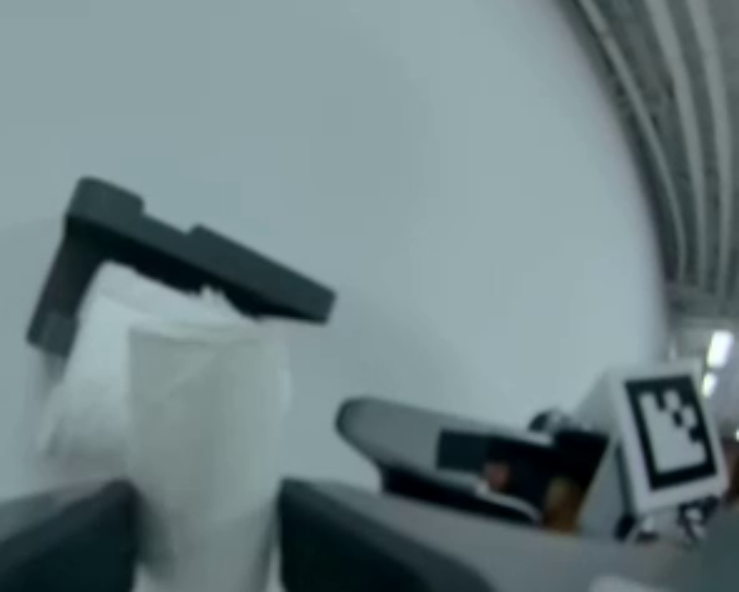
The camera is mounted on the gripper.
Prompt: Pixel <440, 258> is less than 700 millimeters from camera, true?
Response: yep

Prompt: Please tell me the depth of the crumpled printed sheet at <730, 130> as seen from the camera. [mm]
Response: not found

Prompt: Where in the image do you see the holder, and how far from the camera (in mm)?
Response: <178, 258>, 173 millimeters

